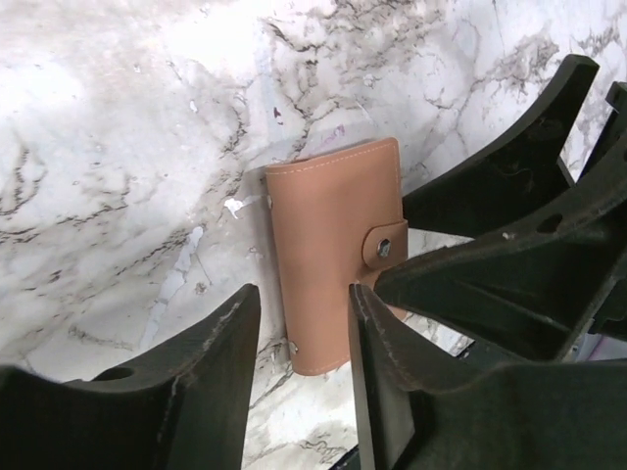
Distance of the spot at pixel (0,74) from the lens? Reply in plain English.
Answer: Estimated at 131 mm.
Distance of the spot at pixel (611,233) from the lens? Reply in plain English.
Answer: Estimated at 139 mm.
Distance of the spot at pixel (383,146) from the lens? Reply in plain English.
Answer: Estimated at 208 mm.
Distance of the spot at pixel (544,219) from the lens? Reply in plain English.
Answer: Estimated at 150 mm.
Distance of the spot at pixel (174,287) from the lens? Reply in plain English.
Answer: Estimated at 176 mm.
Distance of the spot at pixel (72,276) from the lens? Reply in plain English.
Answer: Estimated at 152 mm.
